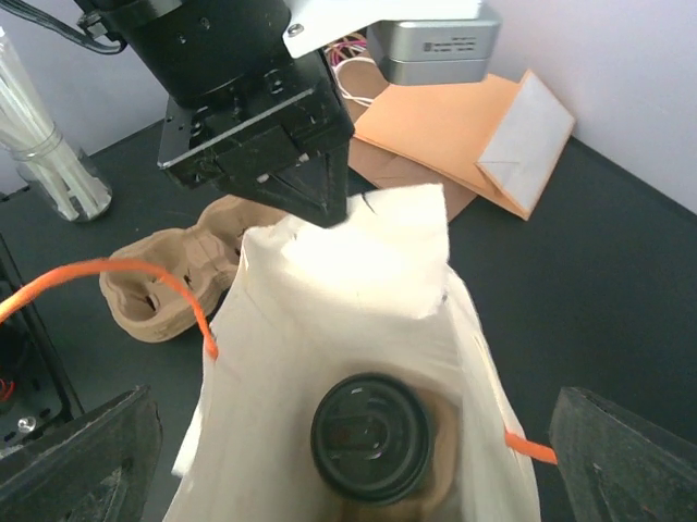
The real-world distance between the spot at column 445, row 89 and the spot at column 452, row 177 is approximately 16.2 centimeters.
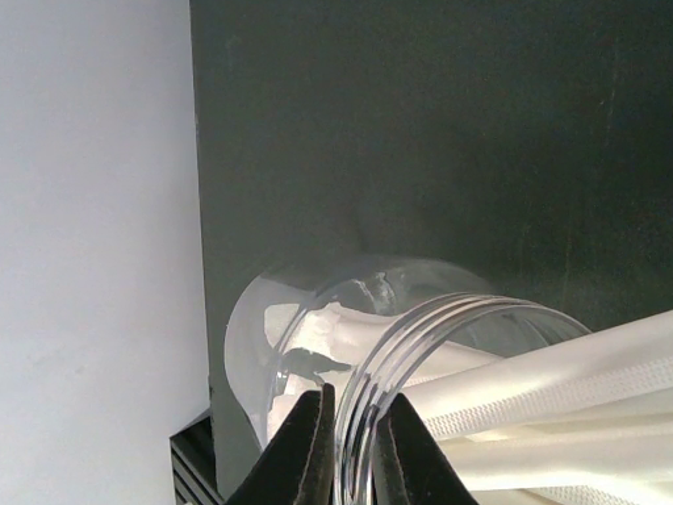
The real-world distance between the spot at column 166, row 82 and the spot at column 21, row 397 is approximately 23.7 centimeters.
